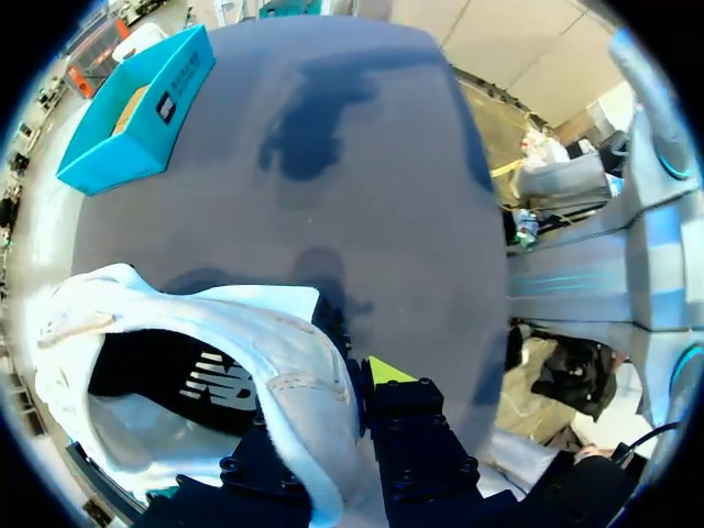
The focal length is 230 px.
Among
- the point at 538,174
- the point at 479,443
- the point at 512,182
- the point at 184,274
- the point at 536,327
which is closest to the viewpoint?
the point at 184,274

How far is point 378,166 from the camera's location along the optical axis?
0.355 meters

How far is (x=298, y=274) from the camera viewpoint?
0.319 meters

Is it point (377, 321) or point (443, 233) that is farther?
point (443, 233)

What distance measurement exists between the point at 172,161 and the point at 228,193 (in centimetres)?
16.4

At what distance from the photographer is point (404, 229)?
1.145 feet

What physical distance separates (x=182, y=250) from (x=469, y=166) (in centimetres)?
53.6

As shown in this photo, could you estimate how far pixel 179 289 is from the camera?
28.9 centimetres

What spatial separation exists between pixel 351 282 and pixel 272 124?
1.011 feet

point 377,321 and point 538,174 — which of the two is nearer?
point 377,321

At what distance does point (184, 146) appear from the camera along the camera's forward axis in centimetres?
31.0

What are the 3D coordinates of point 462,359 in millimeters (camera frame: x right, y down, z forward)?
(191, 152, 342)

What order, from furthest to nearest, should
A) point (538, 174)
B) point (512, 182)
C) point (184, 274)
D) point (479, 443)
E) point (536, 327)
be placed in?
point (512, 182)
point (538, 174)
point (536, 327)
point (479, 443)
point (184, 274)

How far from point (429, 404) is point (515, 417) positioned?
194.3 cm

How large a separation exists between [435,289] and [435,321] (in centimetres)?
5.0

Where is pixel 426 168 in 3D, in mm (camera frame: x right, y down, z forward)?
(134, -177, 368)

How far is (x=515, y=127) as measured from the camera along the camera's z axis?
149.7 cm

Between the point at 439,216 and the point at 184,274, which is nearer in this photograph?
the point at 184,274

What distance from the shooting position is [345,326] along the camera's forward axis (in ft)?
1.051

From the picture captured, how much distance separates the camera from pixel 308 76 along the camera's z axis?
1.186 ft

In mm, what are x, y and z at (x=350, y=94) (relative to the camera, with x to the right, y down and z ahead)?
(0, -349, 368)

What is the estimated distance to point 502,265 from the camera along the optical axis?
0.372m

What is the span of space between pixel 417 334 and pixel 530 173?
1.659 metres
